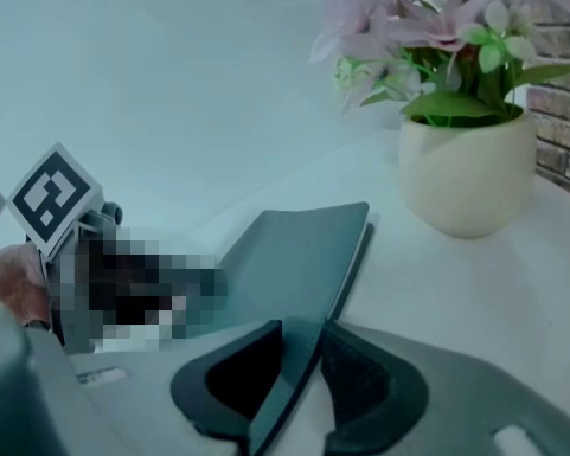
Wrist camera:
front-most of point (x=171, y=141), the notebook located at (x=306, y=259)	the notebook located at (x=306, y=259)
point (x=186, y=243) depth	366 mm
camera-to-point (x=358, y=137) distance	343 mm
